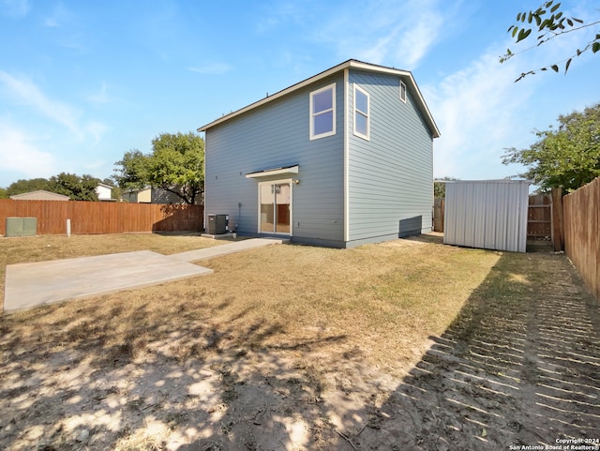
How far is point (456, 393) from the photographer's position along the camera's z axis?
1.97 m

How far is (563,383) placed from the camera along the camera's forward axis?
2.06m

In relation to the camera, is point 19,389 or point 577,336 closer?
point 19,389

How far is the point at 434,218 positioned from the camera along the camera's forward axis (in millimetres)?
15195

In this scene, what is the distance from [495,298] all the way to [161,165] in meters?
22.5

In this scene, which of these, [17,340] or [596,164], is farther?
[596,164]

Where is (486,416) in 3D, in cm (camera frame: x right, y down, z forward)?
(123, 126, 173)

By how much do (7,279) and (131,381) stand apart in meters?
5.12

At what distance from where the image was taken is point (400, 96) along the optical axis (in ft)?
37.7

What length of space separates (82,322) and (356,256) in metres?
5.98

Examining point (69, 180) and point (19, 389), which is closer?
point (19, 389)

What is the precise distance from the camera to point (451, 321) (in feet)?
10.8

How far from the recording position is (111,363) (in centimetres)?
236

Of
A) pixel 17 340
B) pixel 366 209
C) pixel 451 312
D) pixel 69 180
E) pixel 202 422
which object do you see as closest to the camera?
pixel 202 422

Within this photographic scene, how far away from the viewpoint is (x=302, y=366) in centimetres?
232

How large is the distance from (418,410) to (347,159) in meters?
7.47

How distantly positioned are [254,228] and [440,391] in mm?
10188

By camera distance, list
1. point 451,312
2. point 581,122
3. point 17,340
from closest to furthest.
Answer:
point 17,340, point 451,312, point 581,122

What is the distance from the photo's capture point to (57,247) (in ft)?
30.0

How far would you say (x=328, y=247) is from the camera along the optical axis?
8.90 metres

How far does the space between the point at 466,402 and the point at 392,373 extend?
533 millimetres

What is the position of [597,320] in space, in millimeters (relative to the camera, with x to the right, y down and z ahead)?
(3673, 1168, 3234)

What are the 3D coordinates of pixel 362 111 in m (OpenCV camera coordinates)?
(2.20, -4.03, 9.24)
